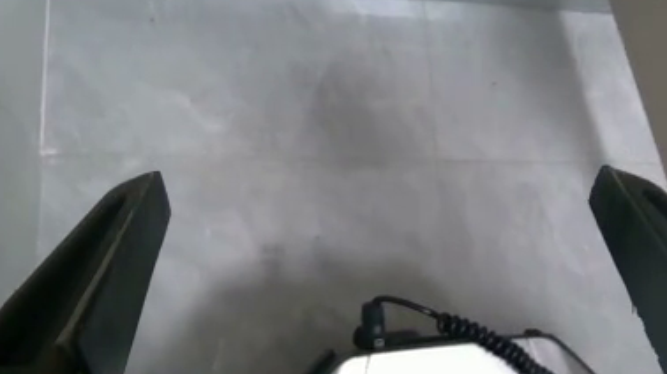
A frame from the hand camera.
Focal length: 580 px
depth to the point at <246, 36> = 84cm
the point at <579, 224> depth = 90cm
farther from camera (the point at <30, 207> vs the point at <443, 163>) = The point at <443, 163>
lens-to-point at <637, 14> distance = 83cm
